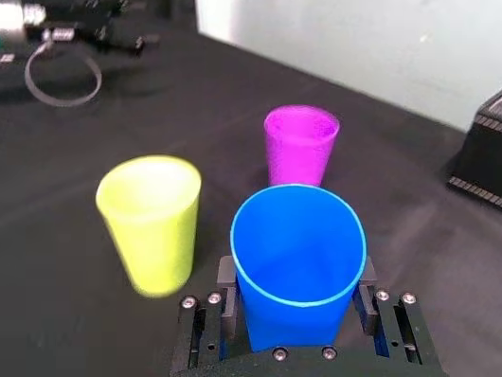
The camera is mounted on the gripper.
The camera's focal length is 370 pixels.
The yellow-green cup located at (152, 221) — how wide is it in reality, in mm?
Approximately 58 mm

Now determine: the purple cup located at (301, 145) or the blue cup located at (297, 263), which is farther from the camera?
The purple cup

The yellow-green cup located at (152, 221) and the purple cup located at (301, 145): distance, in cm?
Approximately 13.6 cm

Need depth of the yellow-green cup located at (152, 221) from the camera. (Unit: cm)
Approximately 21.2 cm

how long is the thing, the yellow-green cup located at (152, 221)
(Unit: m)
Approximately 0.097 m

